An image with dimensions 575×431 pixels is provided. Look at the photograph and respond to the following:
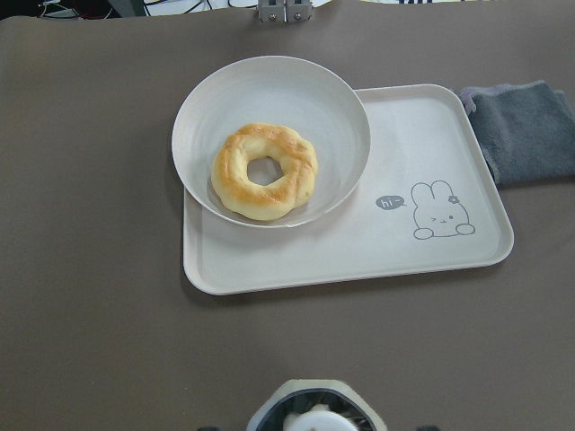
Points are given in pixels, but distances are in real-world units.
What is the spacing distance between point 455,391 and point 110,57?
0.520m

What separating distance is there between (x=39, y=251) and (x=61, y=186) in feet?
0.238

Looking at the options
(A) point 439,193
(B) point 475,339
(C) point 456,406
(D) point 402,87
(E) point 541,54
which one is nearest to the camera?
(C) point 456,406

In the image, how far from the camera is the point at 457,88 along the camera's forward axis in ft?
1.595

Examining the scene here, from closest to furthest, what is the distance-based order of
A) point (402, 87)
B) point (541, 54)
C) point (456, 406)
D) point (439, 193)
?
point (456, 406)
point (439, 193)
point (402, 87)
point (541, 54)

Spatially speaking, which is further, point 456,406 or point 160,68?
point 160,68

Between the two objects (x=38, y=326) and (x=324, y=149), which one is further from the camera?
(x=324, y=149)

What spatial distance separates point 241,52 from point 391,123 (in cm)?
20.6

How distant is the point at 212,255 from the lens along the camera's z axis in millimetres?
390

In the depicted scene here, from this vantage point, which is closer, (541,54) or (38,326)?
(38,326)

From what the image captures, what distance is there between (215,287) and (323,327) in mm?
102

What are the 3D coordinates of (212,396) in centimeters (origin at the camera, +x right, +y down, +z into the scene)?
(-6.1, 14.4, 33.6)

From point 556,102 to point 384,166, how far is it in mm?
213

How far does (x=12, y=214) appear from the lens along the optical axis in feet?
1.354

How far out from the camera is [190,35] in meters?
0.531

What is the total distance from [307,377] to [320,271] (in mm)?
92

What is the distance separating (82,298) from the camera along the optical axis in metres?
0.373

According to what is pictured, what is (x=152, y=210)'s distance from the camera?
414mm

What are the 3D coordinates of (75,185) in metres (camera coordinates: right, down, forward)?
(-0.217, -0.033, 0.428)

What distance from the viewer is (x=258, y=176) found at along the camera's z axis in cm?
42.2

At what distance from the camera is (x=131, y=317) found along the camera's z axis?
36.5 centimetres

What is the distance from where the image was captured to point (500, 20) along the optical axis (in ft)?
1.774

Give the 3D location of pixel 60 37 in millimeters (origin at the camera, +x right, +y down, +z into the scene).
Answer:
(-290, -230, 530)
